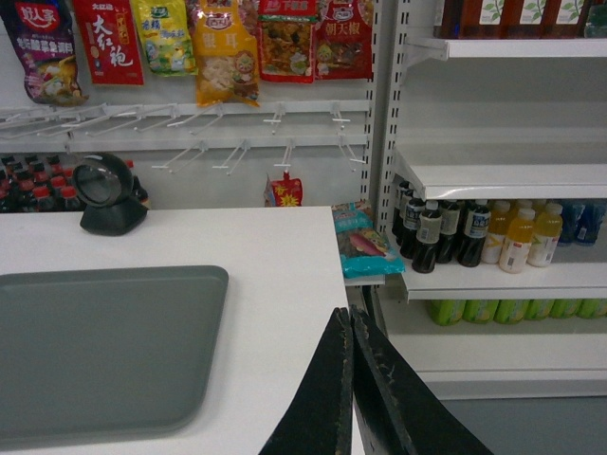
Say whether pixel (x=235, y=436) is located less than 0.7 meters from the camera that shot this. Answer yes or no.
yes
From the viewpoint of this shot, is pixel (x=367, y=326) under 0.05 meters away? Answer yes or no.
no
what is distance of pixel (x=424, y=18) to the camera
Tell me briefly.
About 0.989 meters from the camera.
